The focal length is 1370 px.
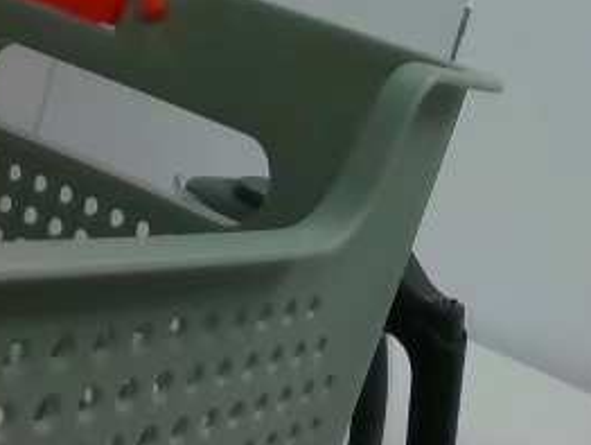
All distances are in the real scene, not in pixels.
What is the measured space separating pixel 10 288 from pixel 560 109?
72.4 centimetres

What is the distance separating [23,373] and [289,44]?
18.6 cm

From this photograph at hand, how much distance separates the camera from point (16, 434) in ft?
0.698

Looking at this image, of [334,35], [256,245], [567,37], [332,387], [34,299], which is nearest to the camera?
[34,299]

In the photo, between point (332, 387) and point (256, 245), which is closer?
point (256, 245)

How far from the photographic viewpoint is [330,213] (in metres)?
0.272

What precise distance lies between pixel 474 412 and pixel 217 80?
403mm

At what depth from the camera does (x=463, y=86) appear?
0.297 meters

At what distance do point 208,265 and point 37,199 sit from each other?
0.206 m

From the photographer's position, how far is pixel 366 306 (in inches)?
12.26

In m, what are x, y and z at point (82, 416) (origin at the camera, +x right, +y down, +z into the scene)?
(-0.034, 0.031, 0.226)

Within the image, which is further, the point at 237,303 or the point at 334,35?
the point at 334,35

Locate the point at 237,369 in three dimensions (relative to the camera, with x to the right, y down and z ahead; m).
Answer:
(-0.011, 0.028, 0.265)

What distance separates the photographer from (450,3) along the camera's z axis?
89.5cm

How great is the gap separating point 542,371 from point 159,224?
53.9 centimetres

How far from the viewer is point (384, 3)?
867 millimetres

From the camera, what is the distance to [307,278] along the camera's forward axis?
0.277 metres

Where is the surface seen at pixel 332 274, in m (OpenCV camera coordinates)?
(0.008, 0.011, 0.287)

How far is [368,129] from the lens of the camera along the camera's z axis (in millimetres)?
275

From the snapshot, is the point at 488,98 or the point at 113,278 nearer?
the point at 113,278

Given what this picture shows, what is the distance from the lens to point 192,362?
0.819ft

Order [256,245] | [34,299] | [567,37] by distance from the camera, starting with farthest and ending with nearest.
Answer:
[567,37] > [256,245] > [34,299]

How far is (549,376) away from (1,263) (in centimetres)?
71.4
